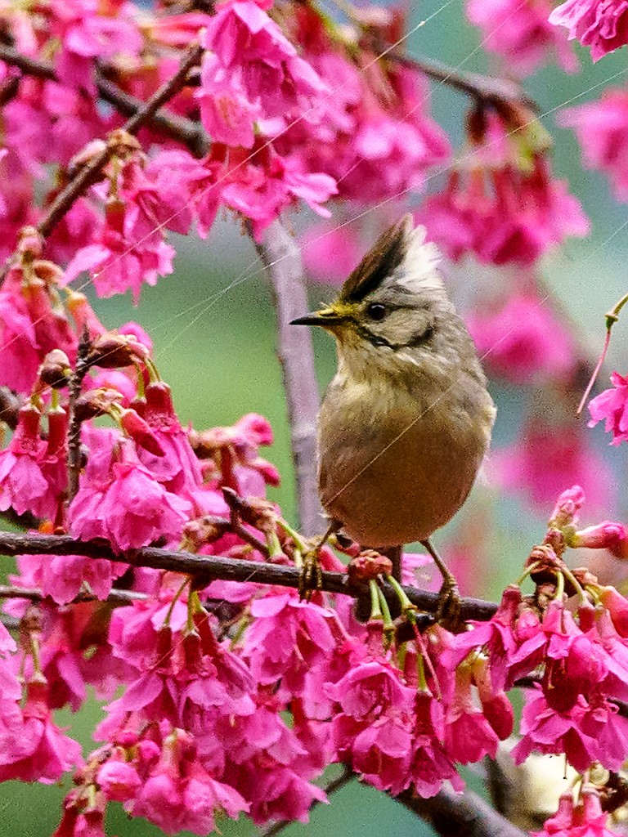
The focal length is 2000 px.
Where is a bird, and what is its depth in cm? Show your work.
Location: (399, 401)
Edges: (399, 220), (399, 571)
Span in the image = 571 − 220 = 351 px
True span ≈ 9.3 cm
Depth = focal length × true span ÷ span in the image = 2000 × 9.3 ÷ 351 = 53.0 cm
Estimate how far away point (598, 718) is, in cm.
45.5
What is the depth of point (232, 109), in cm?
53.8
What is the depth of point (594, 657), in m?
0.45
